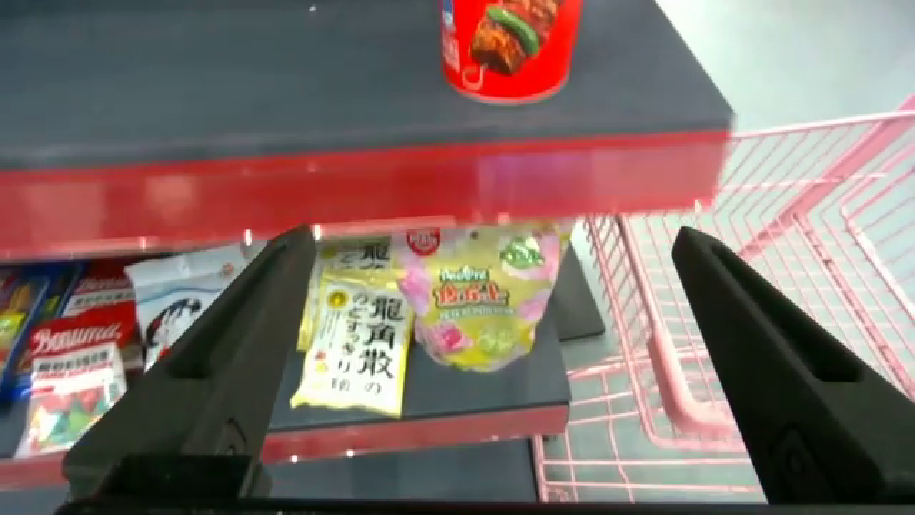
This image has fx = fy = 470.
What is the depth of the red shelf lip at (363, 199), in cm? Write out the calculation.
True size ≈ 3.8 cm
Endpoints: (361, 151), (365, 229)
Apparent size = √((365 - 361)² + (229 - 151)²) = 78 px
Depth = focal length × true size / apparent size = 470 × 3.8 / 78 = 22.9 cm
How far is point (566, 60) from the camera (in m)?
0.229
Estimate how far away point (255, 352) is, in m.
0.088
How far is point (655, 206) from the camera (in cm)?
25.1
